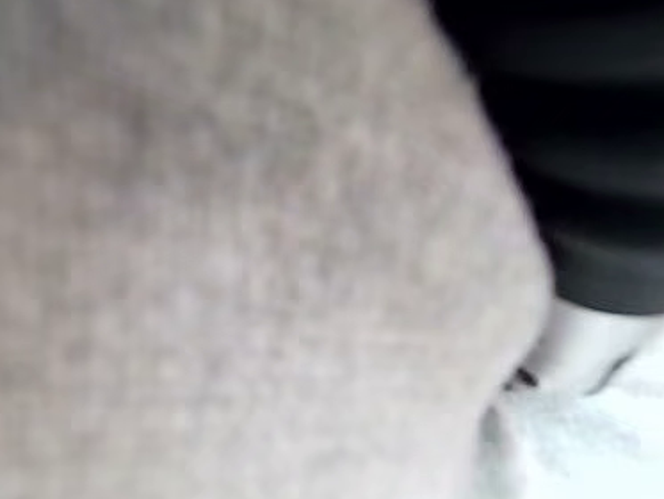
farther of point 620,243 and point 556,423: point 556,423
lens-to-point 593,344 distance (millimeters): 86
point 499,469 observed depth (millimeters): 80
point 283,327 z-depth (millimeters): 73
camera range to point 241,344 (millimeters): 69
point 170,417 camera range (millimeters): 63
